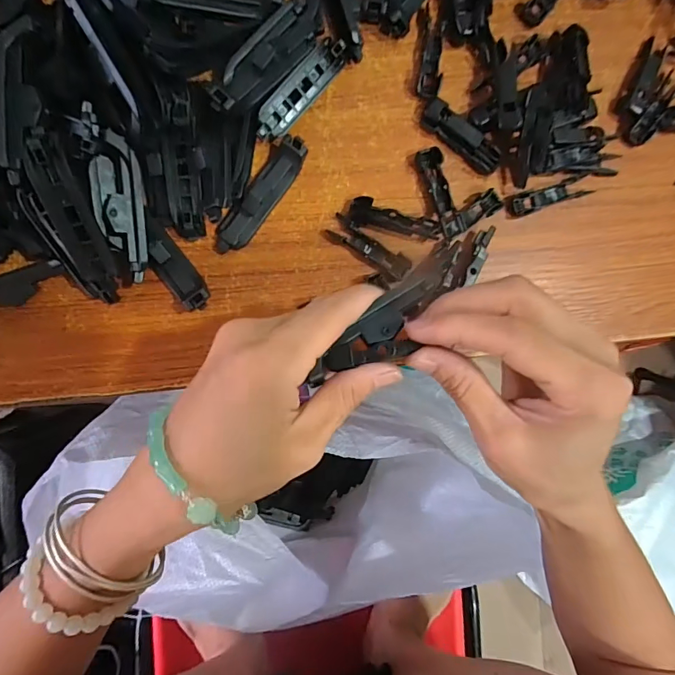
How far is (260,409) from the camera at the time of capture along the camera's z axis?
0.15 m

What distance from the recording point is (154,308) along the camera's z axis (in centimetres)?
24.5

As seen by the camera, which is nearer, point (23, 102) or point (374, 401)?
point (23, 102)

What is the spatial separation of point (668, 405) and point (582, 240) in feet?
2.77

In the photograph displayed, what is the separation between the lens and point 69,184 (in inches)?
7.87

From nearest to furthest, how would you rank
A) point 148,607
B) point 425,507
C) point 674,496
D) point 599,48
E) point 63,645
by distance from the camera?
point 63,645
point 599,48
point 148,607
point 425,507
point 674,496

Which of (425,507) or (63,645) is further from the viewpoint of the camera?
(425,507)

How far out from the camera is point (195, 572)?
35.0cm

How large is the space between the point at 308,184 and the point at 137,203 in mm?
97

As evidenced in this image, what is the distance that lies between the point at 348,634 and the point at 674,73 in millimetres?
575

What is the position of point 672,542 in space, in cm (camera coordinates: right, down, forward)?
(58.4, 35.7, 72.9)

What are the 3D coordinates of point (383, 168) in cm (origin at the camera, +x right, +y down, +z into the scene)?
(2.9, -10.5, 26.1)

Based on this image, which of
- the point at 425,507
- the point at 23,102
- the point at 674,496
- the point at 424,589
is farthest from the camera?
the point at 674,496

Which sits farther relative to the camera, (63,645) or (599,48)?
(599,48)

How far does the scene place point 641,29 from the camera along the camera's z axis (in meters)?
0.28

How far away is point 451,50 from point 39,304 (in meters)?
0.29

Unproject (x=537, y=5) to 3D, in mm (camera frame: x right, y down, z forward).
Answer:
(129, -214, 268)

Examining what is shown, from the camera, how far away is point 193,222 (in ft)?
0.77

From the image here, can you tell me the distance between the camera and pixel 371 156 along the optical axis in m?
0.26

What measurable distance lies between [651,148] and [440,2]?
167 millimetres

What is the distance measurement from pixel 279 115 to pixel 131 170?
8.7cm

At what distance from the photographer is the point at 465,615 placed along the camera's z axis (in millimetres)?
477

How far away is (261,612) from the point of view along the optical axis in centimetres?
32.0
